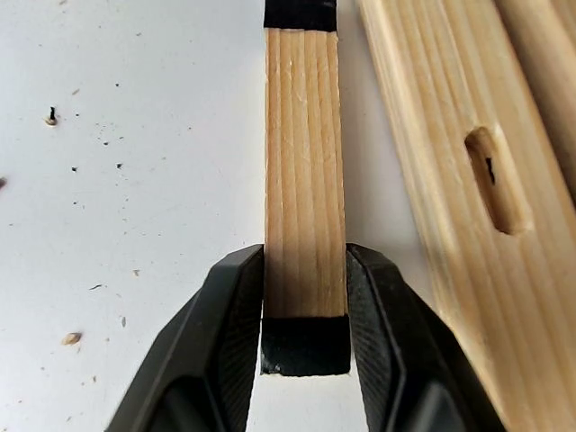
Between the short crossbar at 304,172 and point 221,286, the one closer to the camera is point 221,286.
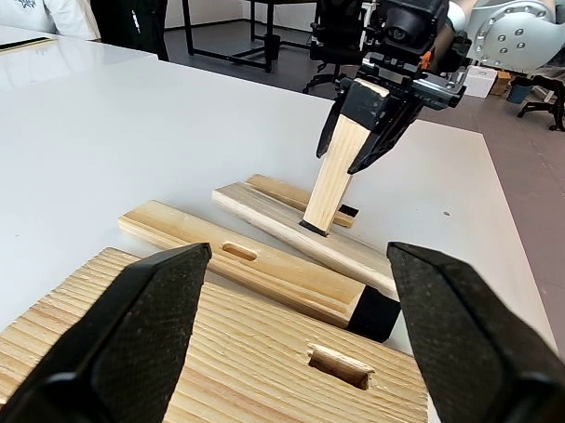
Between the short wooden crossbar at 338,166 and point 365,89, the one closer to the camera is point 365,89.
